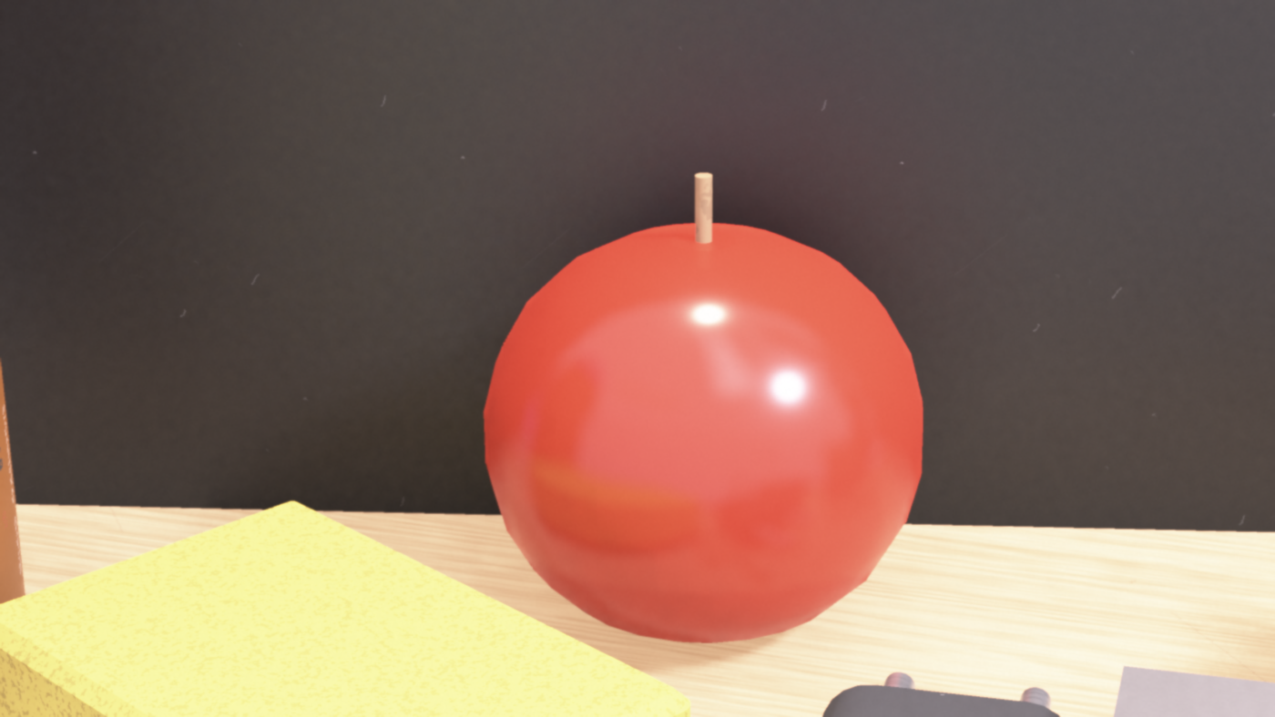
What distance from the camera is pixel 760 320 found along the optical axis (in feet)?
1.20

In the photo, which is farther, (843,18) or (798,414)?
(843,18)

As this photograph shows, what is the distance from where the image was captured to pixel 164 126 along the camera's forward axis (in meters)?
0.42

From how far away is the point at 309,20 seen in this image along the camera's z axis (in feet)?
1.35

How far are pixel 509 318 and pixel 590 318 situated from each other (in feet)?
0.19

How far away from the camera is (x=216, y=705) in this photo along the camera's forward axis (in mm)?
322

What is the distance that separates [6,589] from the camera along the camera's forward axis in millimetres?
360

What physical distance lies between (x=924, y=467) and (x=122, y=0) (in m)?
0.15

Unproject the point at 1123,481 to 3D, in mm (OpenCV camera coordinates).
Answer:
(82, 21, 429)

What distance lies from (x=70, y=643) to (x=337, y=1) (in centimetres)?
12.2

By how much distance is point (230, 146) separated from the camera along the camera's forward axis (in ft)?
1.38

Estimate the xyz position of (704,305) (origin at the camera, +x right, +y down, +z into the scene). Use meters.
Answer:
(0.010, -0.008, 0.367)

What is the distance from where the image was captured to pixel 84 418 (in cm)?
43.9

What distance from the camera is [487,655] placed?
334 millimetres

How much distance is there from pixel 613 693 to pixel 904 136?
125 mm

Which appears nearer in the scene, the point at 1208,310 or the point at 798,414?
the point at 798,414

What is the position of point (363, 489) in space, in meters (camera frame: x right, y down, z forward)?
(-0.047, 0.022, 0.440)

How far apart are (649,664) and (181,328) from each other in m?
0.10

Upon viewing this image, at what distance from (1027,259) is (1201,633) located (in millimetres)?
67

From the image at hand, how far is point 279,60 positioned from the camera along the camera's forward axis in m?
0.41
